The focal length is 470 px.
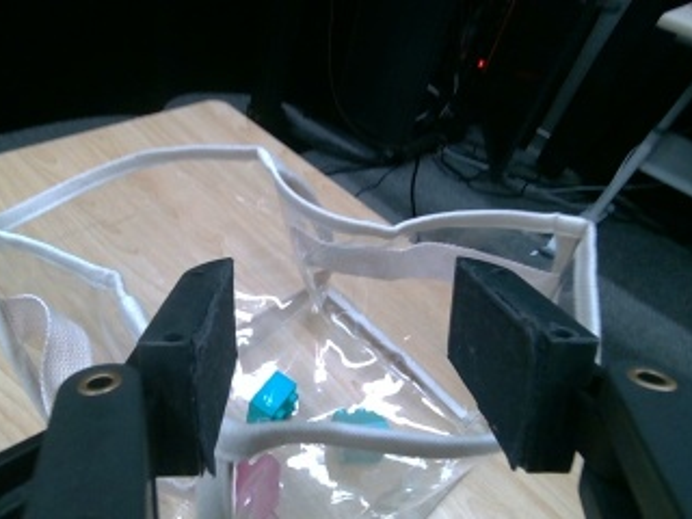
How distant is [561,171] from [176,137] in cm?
193.3

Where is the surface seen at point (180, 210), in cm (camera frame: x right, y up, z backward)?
(-16.8, 4.9, -46.4)

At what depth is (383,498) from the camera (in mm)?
315

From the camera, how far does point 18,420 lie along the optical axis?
0.29 m

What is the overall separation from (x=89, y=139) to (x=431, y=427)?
47.2cm

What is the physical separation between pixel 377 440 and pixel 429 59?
1.57 m

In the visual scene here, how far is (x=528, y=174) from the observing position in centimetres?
209.3

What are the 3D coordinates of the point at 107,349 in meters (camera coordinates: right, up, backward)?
(-0.118, -0.045, -0.222)

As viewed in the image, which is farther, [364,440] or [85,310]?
[85,310]

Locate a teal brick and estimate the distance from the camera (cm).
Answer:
(273,394), 31.5 cm

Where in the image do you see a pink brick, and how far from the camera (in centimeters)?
(251, 481), 29.6 centimeters

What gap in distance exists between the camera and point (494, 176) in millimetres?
1914

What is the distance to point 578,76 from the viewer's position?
1.94 metres

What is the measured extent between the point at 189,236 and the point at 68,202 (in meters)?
0.13

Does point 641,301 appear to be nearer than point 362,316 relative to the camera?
No

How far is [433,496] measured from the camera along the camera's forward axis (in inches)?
12.77

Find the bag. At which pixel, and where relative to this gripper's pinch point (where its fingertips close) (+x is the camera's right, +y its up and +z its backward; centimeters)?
[63, 293], offset (-13.1, -0.7, -9.5)

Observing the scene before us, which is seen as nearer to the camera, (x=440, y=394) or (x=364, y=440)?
(x=364, y=440)

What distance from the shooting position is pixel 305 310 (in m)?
0.41

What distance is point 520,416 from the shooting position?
0.08 m
